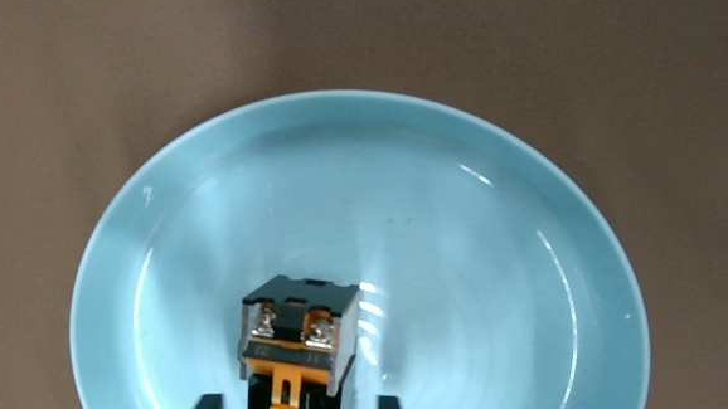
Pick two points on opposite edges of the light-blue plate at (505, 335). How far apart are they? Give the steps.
Actual span ≈ 17.7 cm
Opposite edges: (73, 363), (630, 269)
Apparent span = √((630 - 73)² + (363 - 269)²) = 565 px
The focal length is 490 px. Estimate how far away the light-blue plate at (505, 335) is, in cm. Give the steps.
Depth = focal length · actual span / apparent span = 490 · 17.7 / 565 = 15.4 cm
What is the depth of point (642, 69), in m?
0.137
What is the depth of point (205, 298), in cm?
16.8
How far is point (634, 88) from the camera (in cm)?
13.9
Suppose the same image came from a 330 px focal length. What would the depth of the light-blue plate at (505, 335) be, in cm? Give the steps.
Depth = focal length · actual span / apparent span = 330 · 17.7 / 565 = 10.3 cm
